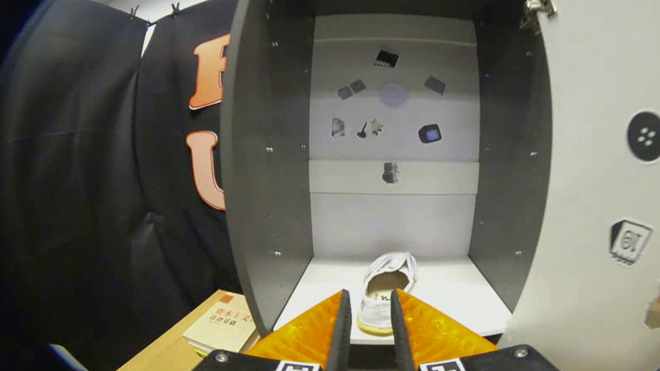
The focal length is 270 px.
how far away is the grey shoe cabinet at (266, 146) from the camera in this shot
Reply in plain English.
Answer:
About 0.332 m.
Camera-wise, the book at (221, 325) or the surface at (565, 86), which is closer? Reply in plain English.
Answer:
The surface at (565, 86), by the look of it.
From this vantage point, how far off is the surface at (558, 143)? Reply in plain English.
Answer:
About 0.196 m from the camera.
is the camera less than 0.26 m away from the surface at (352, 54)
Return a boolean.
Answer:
False
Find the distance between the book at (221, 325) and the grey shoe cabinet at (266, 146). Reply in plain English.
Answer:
About 0.507 m, straight-line.
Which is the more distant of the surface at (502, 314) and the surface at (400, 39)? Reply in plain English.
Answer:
The surface at (400, 39).
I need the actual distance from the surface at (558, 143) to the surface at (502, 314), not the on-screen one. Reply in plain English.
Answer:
Approximately 0.264 m.
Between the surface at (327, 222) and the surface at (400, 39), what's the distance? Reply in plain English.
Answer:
0.442 m or so.
